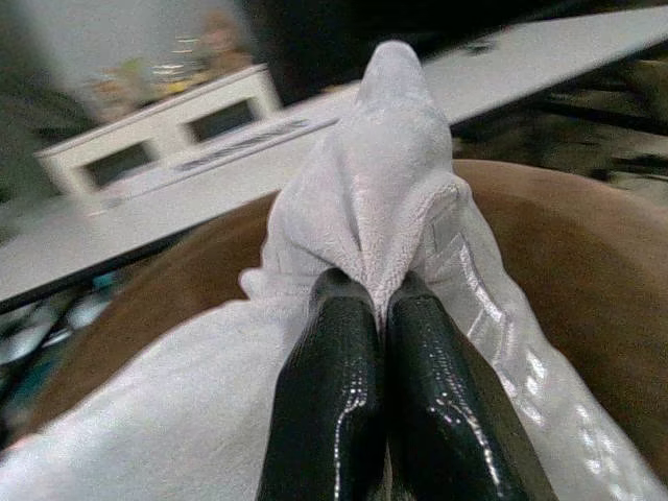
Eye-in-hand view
Q1. Could you figure out which of the point at column 372, row 317 and the point at column 408, row 134 is farther away?
A1. The point at column 408, row 134.

Q2. What's the camera's distance to the point at column 410, row 252?
A2. 3.7 in.

Q3. How far apart, point to point, are the point at column 224, row 343 and the point at column 408, row 134?
A3. 3.1 in.

Q4. Compute the depth of the point at column 424, row 175 in camera coordinates.
A4. 4.4 in.

Q5. Out of the point at column 224, row 343 and the point at column 247, row 448, which one is the farther away?
A5. The point at column 224, row 343.

